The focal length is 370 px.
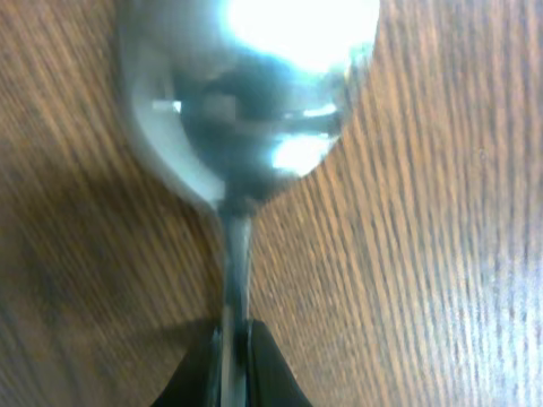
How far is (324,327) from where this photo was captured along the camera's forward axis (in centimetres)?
9.7

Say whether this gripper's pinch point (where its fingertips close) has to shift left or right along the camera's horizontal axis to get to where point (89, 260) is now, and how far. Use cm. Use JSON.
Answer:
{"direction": "left", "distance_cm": 3.3}

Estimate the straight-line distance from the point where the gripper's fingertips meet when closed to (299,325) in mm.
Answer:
18

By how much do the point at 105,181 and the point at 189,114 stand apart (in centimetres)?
2.4

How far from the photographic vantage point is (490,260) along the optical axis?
9.4 cm

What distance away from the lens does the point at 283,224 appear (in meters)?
0.085

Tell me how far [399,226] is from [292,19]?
5.1 cm

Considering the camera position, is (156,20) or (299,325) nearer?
(156,20)

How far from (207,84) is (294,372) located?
0.079m

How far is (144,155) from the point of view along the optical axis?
7.4 cm

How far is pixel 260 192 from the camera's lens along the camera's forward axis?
0.259 ft

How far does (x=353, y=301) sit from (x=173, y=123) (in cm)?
6.2

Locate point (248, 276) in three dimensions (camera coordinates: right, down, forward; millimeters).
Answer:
(-6, 18, 88)

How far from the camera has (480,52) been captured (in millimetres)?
75

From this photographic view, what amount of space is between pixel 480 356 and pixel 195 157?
9.4cm

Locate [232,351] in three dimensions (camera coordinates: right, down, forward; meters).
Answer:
(-0.010, 0.037, 0.092)

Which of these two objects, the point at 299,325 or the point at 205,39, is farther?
the point at 299,325

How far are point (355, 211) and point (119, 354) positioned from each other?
72 mm

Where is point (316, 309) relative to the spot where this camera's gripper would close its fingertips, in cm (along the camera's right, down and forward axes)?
(2.2, -0.8, 0.1)

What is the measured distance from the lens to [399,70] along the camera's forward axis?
75 mm

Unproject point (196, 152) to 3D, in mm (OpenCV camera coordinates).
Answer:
(-16, -11, 74)

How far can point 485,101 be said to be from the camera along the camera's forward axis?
0.079m

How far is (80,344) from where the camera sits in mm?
92

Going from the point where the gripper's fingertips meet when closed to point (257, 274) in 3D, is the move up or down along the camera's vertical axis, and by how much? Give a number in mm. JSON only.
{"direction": "up", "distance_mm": 17}
